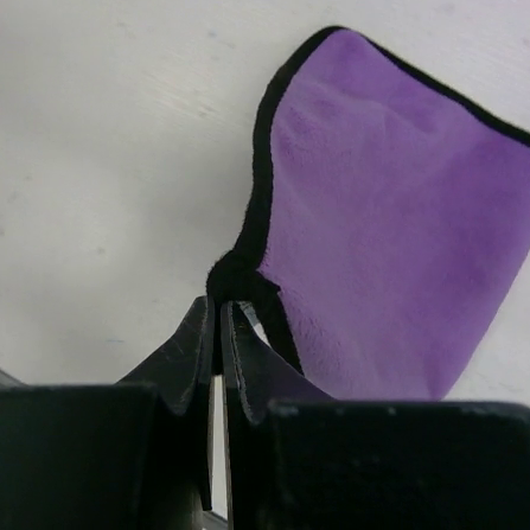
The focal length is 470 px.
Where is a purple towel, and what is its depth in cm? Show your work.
Pixel: (391, 246)
Endpoints: (253, 161), (501, 303)
Span in pixels = √((501 - 253)² + (303 - 161)²) = 286 px
Real span ≈ 22.0 cm
Distance = focal length · real span / span in pixels = 470 · 22.0 / 286 = 36.2 cm
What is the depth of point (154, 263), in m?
0.396
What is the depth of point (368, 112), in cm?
35.6
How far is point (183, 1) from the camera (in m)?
0.374
